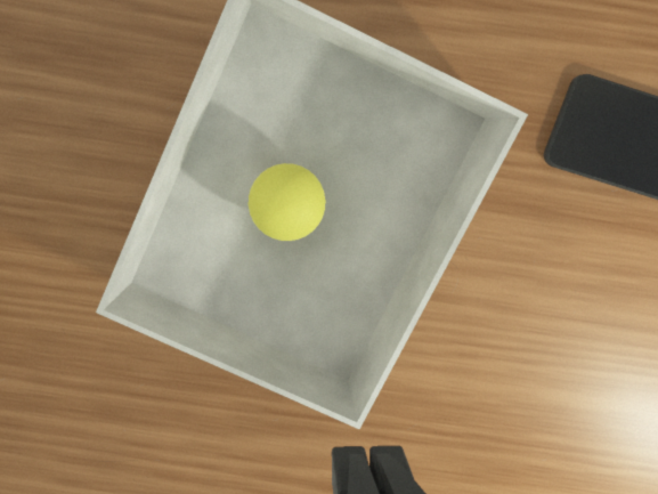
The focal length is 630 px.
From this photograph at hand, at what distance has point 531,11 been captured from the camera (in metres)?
0.474

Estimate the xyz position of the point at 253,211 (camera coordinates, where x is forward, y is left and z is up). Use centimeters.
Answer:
(44.5, 5.4, 2.5)

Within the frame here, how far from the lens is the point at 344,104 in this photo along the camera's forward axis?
477 millimetres

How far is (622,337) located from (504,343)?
95 millimetres

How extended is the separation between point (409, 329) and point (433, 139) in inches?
5.88

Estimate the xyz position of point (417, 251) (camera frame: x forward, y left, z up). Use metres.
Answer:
(0.495, -0.069, -0.004)

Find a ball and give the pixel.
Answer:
(286,202)

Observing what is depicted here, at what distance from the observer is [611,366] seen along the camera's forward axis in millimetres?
532

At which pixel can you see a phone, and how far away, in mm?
(649,145), 489 mm

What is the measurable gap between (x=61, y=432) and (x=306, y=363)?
0.220m

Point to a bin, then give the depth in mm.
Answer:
[374,231], 497 mm

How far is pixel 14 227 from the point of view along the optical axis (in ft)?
1.589

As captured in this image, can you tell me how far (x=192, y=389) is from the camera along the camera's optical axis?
51.8 centimetres

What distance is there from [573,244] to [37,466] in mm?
485

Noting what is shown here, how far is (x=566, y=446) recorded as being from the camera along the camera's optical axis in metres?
0.544

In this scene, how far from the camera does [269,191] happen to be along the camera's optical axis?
434 millimetres

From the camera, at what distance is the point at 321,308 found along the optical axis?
19.95 inches
